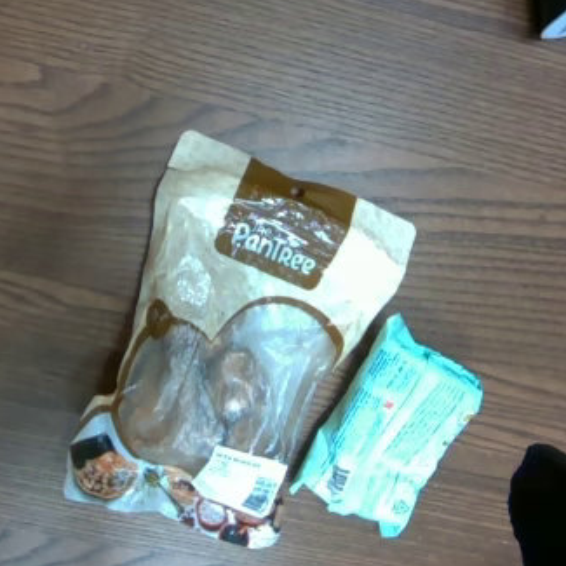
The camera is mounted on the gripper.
### If this photo were flipped vertically, top to bottom, would the brown snack pouch be on the left or right side of the teal packet located at x=404, y=411?
Left.

### Which of the teal packet located at x=404, y=411 or the brown snack pouch would a right-to-left scan of the image pass over first?
The teal packet.

